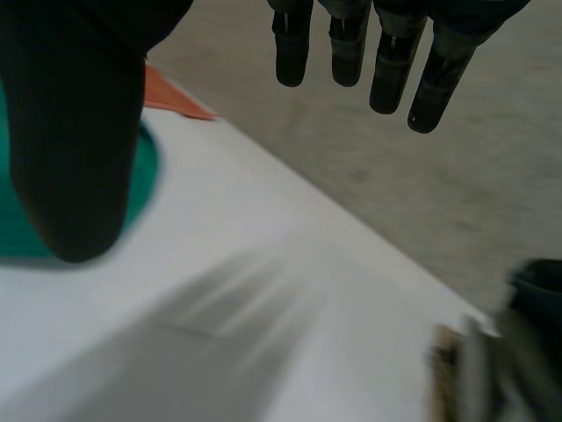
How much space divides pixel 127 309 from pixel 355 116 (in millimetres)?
555

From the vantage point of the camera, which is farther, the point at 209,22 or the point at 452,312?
the point at 209,22

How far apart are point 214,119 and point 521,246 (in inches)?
24.21

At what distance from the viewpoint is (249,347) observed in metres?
0.238

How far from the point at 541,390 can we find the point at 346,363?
0.129m

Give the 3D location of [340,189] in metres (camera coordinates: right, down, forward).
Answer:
(0.123, -0.037, 0.686)

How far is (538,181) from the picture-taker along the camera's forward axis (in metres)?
0.559

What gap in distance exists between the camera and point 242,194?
0.454m

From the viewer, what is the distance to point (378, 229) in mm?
671

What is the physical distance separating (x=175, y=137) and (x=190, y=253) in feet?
0.827

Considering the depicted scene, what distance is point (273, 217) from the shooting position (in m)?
0.446

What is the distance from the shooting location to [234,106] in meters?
0.744

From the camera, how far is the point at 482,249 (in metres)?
0.606

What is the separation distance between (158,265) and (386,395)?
206 mm

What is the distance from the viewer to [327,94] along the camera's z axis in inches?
26.21

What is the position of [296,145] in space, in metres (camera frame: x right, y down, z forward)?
(0.037, -0.127, 0.706)

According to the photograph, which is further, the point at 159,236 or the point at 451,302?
the point at 451,302

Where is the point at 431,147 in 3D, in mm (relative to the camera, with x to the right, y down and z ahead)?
(273, -108, 612)

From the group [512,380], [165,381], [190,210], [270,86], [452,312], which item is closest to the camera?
[165,381]

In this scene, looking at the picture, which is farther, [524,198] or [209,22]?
[209,22]

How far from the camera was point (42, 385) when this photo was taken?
0.497 ft

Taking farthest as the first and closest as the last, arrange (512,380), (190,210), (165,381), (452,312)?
1. (452,312)
2. (190,210)
3. (512,380)
4. (165,381)

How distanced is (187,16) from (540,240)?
2.667 feet
